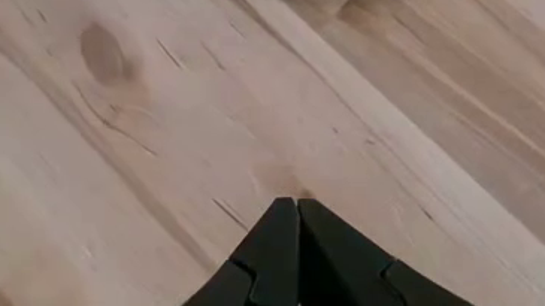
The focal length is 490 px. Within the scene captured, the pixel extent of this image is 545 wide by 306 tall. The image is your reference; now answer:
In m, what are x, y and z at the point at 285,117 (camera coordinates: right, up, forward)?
(0.005, 0.013, 0.180)

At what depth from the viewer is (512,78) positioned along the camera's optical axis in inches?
6.51

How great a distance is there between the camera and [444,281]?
16.4 centimetres

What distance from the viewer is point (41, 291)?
0.635 ft

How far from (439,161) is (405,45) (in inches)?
1.69

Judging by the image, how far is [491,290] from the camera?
16.0 cm

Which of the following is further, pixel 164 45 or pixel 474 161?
pixel 164 45

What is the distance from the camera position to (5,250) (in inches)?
7.82

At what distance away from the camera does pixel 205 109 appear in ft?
0.613

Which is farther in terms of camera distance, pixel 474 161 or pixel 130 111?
pixel 130 111

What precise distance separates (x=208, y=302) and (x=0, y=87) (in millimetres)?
189

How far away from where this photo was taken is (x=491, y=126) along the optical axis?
165mm

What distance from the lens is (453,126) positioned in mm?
168

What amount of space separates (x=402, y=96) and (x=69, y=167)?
5.26 inches

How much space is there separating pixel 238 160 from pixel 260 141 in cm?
1.1

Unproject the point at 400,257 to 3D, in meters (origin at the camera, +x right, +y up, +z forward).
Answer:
(0.043, -0.035, 0.167)

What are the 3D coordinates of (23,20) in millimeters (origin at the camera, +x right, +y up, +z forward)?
(-110, 59, 209)

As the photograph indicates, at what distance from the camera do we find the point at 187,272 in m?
0.182

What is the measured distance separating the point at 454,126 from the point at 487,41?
0.104 feet

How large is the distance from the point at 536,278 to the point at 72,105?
182mm
